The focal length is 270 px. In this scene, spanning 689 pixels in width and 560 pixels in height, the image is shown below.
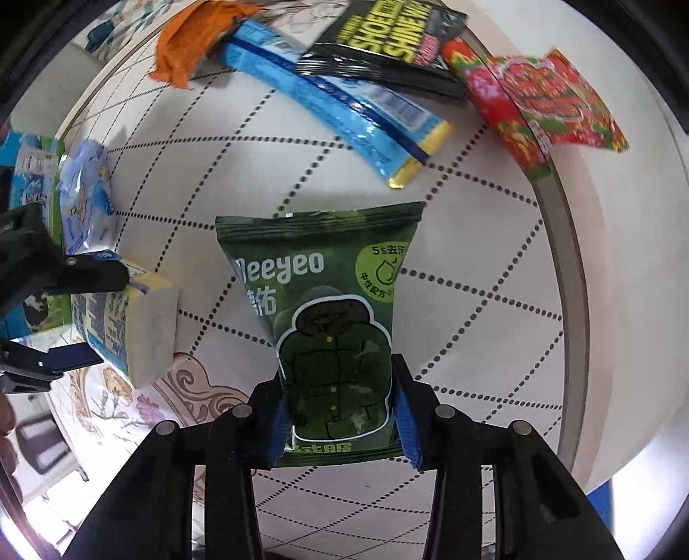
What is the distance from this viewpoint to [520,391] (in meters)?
0.134

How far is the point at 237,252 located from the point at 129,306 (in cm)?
9.2

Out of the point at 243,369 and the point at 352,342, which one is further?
the point at 243,369

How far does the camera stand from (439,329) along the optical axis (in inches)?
5.39

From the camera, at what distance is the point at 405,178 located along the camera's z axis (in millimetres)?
125

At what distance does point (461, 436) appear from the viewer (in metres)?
0.061

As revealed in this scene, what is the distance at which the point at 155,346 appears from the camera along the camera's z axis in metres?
0.143

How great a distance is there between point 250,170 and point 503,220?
149 millimetres

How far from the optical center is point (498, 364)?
0.440 feet

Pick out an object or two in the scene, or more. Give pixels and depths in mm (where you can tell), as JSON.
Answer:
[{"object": "orange packet", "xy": [189, 48]}, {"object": "green wipes pouch", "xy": [327, 318], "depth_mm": 85}, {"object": "long blue packet", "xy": [345, 104], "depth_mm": 118}, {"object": "red packet", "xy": [538, 104]}]

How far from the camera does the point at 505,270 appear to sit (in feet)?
0.416

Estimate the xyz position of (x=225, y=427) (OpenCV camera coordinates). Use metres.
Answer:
(-0.034, 0.040, 0.065)

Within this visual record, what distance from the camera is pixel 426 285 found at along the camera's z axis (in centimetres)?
13.5

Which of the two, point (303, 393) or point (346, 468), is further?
point (346, 468)

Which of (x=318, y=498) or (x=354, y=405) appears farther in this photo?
(x=318, y=498)

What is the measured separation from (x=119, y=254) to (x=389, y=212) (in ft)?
0.717

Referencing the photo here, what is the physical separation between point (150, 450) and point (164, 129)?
0.218 m

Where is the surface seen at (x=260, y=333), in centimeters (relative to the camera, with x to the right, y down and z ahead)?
(-4.8, 2.4, 15.2)
